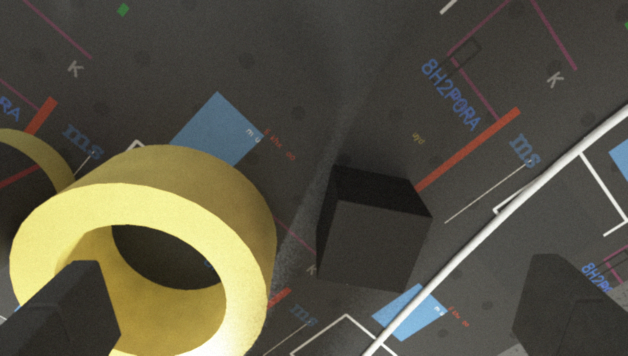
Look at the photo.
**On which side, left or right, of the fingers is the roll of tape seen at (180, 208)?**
left

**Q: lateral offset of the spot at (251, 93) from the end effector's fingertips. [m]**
0.03 m left

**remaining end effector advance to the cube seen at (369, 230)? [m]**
0.06 m

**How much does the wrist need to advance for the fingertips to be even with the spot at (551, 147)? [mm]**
98 mm

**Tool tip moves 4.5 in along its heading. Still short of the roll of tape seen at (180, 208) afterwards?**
no

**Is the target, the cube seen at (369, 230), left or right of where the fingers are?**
right

